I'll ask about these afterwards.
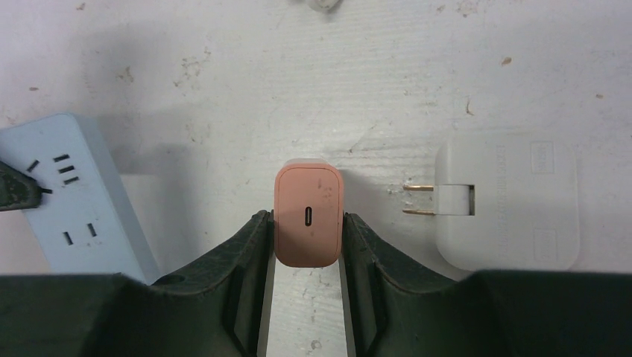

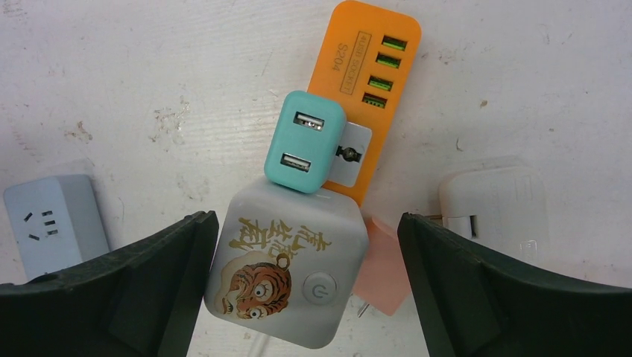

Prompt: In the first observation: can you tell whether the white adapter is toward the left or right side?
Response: left

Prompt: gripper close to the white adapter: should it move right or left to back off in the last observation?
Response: left

